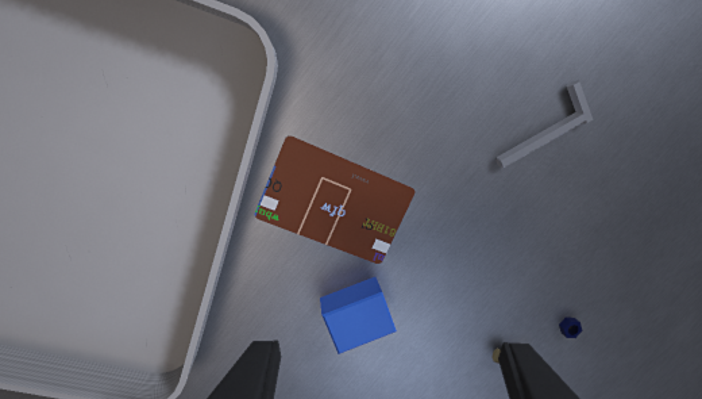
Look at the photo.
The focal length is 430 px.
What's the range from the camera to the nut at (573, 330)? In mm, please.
307 mm
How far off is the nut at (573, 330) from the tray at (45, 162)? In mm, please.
351 mm
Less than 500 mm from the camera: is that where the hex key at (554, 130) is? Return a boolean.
true
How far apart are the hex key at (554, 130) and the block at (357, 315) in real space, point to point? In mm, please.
165 mm
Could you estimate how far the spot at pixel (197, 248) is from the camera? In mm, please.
259 mm
